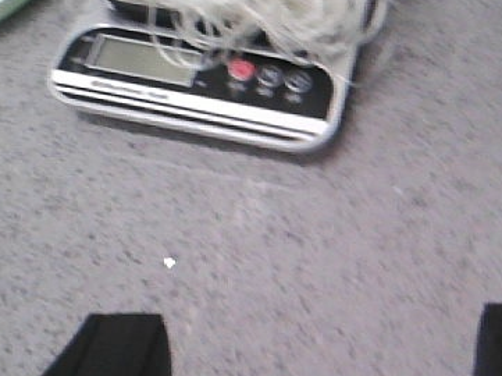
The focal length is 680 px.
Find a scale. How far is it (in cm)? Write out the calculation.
Pixel: (266, 100)
Opposite edges: (67, 36), (342, 112)
Size in pixels = sqrt((342 - 67)**2 + (112 - 36)**2) = 285 px
True size ~ 14.9 cm
Depth = focal length * true size / size in pixels = 680 * 14.9 / 285 = 35.6 cm
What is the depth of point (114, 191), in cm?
33.3
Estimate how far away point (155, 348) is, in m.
0.100
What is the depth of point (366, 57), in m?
0.374
